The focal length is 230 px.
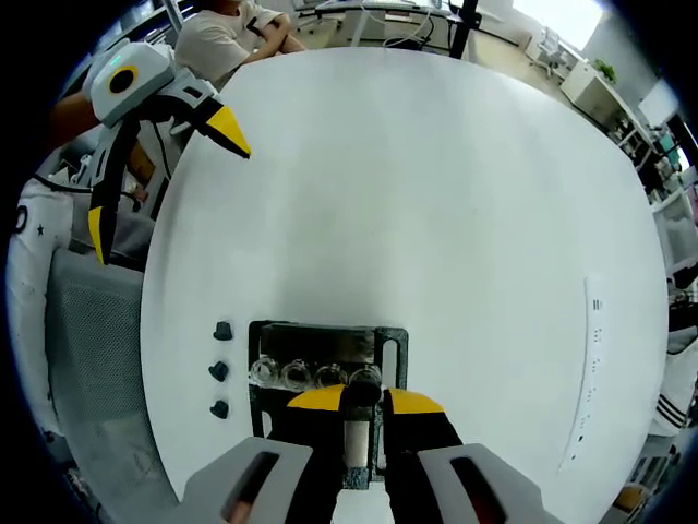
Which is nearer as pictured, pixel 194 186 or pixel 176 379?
pixel 176 379

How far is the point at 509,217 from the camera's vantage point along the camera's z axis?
0.690ft

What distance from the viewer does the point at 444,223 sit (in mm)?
209

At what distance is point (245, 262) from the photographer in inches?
8.04

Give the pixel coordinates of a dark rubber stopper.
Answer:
(362,386)

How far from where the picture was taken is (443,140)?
0.230m

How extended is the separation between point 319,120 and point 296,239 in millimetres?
163

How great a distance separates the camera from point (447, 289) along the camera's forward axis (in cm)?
19.7

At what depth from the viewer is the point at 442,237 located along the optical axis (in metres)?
0.206

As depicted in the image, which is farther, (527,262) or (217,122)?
(527,262)

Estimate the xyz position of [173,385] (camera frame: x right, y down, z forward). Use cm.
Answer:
(-21.1, 12.4, 18.0)

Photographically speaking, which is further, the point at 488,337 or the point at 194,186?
the point at 194,186

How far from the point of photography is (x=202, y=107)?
0.110m

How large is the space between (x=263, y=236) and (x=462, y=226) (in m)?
0.195

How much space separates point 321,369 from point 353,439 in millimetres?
71

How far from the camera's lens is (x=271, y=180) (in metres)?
0.221

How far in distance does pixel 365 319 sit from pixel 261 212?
0.147 m

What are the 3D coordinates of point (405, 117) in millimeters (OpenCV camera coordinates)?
(58, -202, 238)
